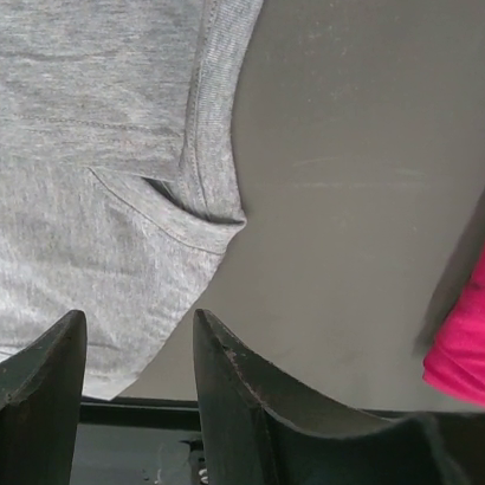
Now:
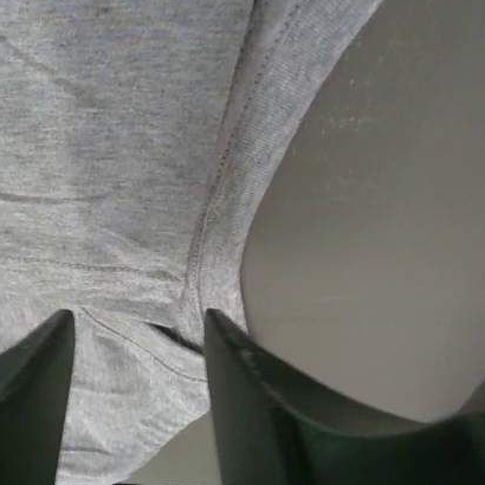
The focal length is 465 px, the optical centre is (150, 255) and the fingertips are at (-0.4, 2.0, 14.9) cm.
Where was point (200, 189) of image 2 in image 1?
[194, 36]
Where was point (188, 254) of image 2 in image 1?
[186, 108]
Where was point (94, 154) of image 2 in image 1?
[109, 8]
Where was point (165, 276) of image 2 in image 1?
[167, 132]
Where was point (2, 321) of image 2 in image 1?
[27, 197]
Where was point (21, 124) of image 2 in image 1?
out of view
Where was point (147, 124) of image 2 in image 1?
out of view
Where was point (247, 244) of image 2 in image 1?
[236, 100]
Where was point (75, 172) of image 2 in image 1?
[93, 26]
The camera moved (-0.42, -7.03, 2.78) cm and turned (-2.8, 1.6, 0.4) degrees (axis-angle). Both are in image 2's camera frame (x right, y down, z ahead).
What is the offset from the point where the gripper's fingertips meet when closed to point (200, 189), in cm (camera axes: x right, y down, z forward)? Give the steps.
In image 1: (194, 36)
Lens distortion: small
With the camera's turn undone = (194, 36) rotated by (2.8, -1.6, -0.4) degrees = (180, 8)
Disparity in y = 8 - 189 = -181 px
Pixels from centre = 8 - 255 = -247 px
Depth = (focal length * move down - pixels from centre * move ahead) / disparity = (465 * (-7.03) - (-247) * 2.78) / (-181) = (-3268.95 - (-686.66)) / (-181) = -2582.29 / (-181) = 14.3 cm
Right of the camera = (x - centre x) * depth / focal length = (200 - 150) * 14.3 / 465 = 1.5 cm
Down from the camera = (y - centre y) * depth / focal length = (189 - 255) * 14.3 / 465 = -2.0 cm
From the fingertips = (right, down, depth) - fingertips = (1.5, -2.0, 14.3) - (-0.4, 2.0, 14.9) = (1.9, -4.0, -0.6) cm
Between the fingers? no
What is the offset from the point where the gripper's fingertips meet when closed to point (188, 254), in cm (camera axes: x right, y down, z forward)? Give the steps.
In image 1: (186, 108)
Lens distortion: small
With the camera's turn undone = (186, 108) rotated by (2.8, -1.6, -0.4) degrees = (172, 83)
Disparity in y = 83 - 254 = -171 px
Pixels from centre = 83 - 255 = -172 px
Depth = (focal length * move down - pixels from centre * move ahead) / disparity = (465 * (-7.03) - (-172) * 2.78) / (-171) = (-3268.95 - (-478.16)) / (-171) = -2790.79 / (-171) = 16.3 cm
Right of the camera = (x - centre x) * depth / focal length = (188 - 150) * 16.3 / 465 = 1.3 cm
Down from the camera = (y - centre y) * depth / focal length = (254 - 255) * 16.3 / 465 = 0.0 cm
From the fingertips = (right, down, depth) - fingertips = (1.3, 0.0, 16.3) - (-0.4, 2.0, 14.9) = (1.7, -2.0, 1.4) cm
Between the fingers? no
